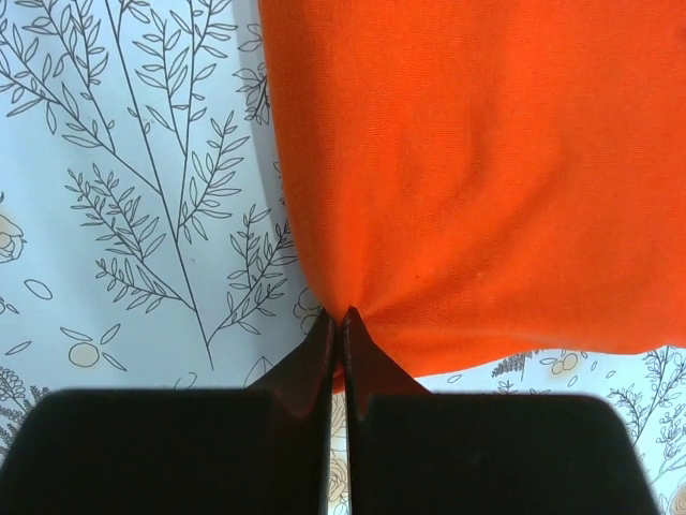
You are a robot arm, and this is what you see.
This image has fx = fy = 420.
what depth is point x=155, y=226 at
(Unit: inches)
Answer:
5.1
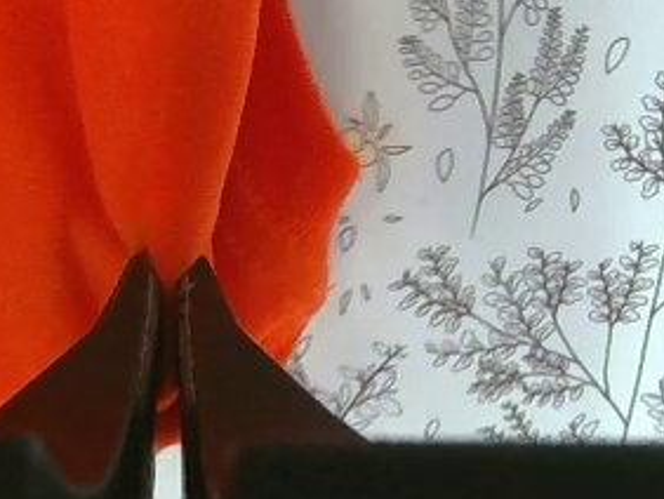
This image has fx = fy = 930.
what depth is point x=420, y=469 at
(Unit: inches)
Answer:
1.4
